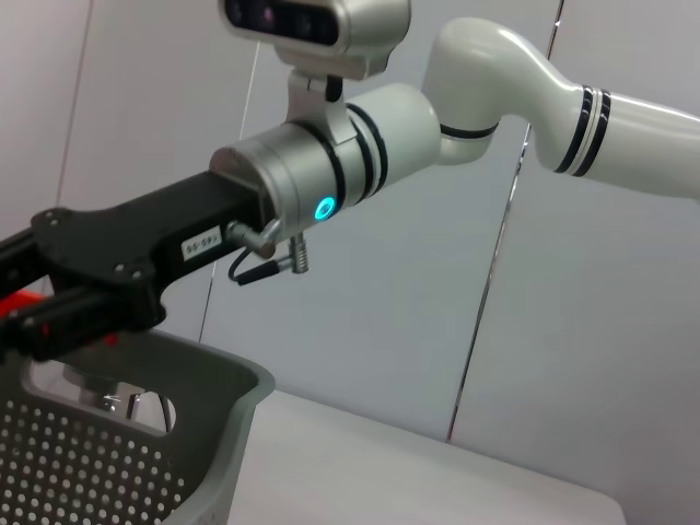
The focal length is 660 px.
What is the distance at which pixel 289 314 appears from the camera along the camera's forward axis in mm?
940

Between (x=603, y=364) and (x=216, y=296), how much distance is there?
53.1cm

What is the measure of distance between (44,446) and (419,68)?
64.9cm

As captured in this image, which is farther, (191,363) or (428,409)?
(428,409)

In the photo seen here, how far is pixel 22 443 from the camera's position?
44.0 centimetres

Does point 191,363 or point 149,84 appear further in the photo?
point 149,84

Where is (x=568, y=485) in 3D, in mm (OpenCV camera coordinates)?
(281, 272, 839)

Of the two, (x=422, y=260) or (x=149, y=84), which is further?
(x=422, y=260)

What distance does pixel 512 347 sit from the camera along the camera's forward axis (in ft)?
2.861

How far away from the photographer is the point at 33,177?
555 mm

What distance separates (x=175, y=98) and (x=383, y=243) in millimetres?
325

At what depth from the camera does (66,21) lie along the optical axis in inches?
21.80

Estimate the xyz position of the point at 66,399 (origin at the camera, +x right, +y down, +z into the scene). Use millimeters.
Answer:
(-181, 87, 441)

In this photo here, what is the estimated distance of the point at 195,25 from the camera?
2.488 feet

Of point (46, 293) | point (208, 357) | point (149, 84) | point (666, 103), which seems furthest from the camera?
point (666, 103)

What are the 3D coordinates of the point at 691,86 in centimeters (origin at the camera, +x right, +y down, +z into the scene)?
(41.6, -21.6, 80.3)

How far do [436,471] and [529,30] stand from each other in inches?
21.82

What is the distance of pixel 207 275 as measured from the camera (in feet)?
3.122

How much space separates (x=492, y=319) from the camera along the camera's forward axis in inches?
34.47

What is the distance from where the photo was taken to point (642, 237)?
2.720ft

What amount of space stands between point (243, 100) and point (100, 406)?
19.39 inches

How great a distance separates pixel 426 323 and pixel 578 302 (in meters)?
0.194

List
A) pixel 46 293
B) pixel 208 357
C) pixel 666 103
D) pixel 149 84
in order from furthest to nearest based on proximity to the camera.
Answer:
pixel 666 103
pixel 149 84
pixel 46 293
pixel 208 357
